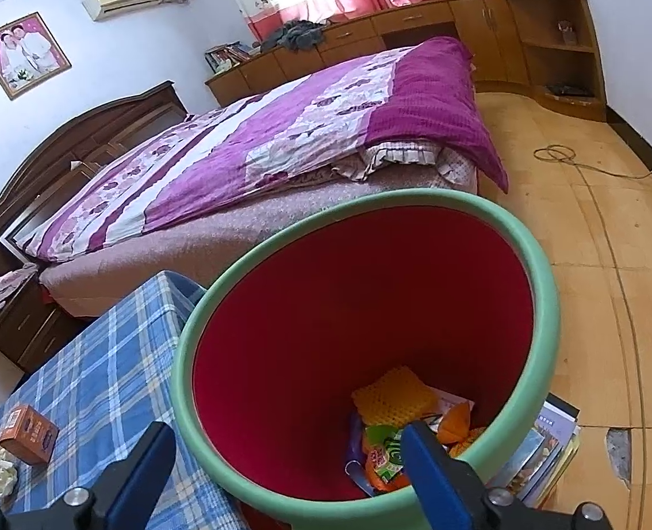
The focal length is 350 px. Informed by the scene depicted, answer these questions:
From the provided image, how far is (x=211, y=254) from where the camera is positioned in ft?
2.550

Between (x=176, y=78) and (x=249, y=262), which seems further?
(x=176, y=78)

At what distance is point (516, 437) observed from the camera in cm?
12.1

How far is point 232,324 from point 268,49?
125.27 inches

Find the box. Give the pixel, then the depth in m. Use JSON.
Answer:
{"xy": [28, 433], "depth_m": 0.220}

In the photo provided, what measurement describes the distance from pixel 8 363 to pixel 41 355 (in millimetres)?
382

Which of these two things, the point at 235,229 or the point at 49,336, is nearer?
the point at 235,229

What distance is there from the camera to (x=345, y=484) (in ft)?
1.060

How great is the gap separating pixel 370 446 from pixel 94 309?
142.8 cm

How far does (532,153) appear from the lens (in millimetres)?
1415

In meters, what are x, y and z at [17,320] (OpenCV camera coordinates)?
(-1.504, 0.192, 1.232)

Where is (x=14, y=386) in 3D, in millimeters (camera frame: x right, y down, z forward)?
(-1789, 604, 1348)

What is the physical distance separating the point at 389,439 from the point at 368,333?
11.4 centimetres

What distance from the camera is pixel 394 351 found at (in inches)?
15.10

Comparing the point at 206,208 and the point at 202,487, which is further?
the point at 206,208

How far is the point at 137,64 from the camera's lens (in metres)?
2.341

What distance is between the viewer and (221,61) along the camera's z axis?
3.044 m

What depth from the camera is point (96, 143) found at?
199.7cm

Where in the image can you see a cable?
(611,174)
